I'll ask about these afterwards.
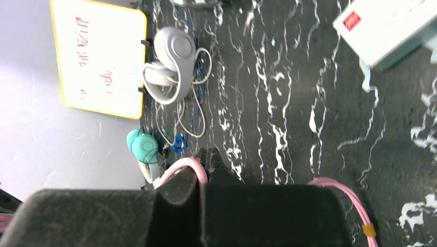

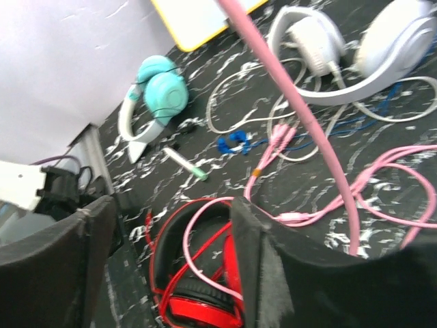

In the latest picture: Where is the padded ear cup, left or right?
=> right
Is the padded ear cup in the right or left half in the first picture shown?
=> left
